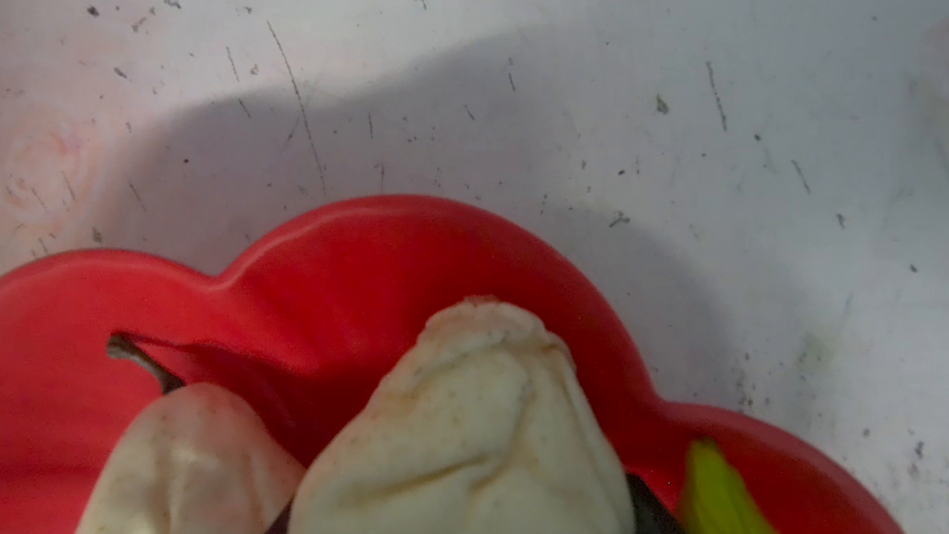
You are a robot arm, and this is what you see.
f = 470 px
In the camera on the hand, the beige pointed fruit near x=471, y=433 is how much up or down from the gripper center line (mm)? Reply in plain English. Looks like 31 millimetres up.
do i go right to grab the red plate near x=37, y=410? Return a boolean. False
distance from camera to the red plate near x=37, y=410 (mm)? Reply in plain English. About 113 millimetres.
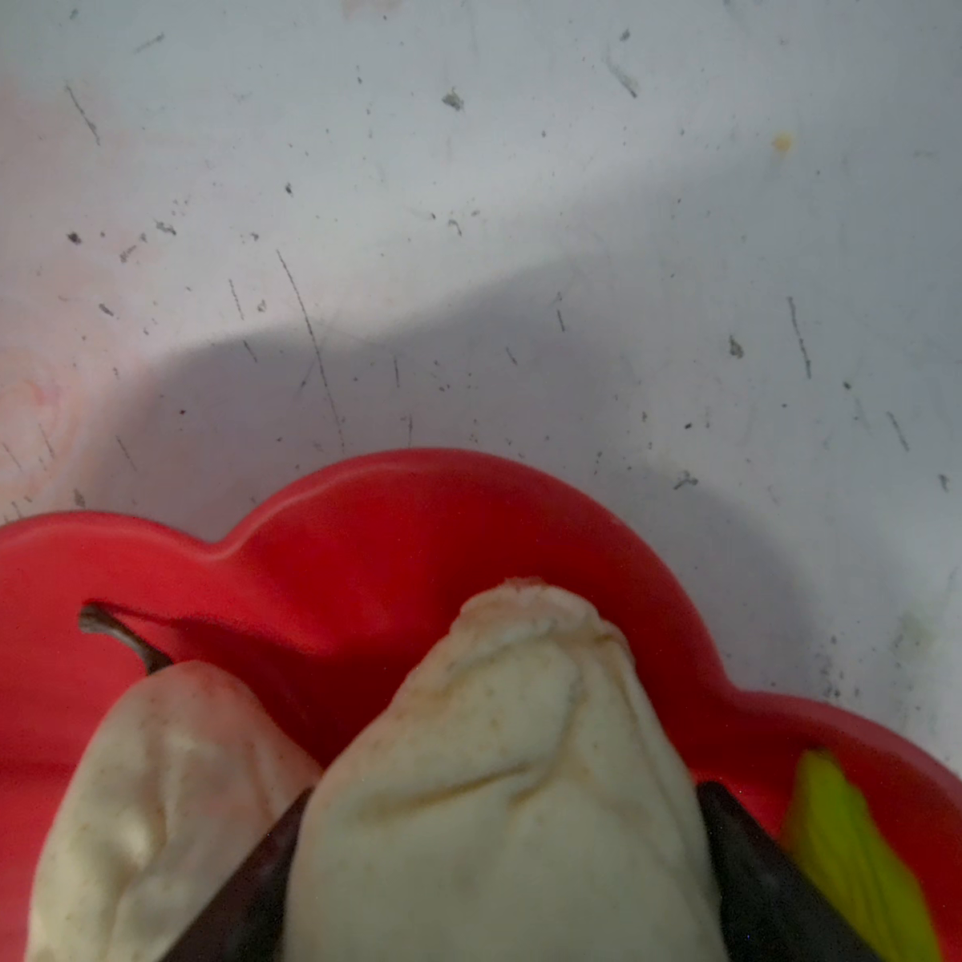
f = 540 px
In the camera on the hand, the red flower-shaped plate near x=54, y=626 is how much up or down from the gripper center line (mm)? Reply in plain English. Looks like 17 millimetres up.
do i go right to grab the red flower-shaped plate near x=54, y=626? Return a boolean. False
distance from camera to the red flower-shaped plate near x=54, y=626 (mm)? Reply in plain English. About 108 millimetres.
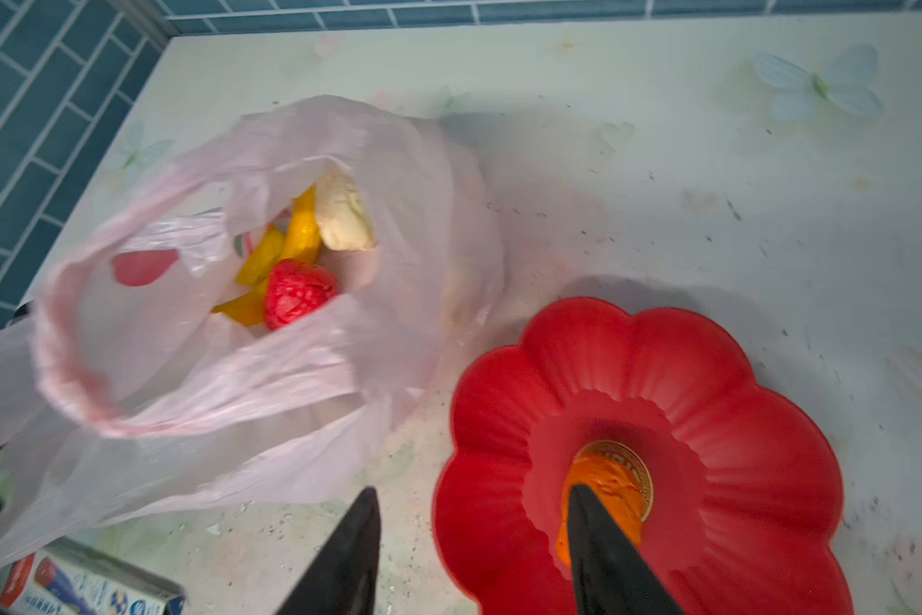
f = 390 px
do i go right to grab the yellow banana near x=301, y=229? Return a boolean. False
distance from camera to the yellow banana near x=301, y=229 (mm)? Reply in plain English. About 400 millimetres.
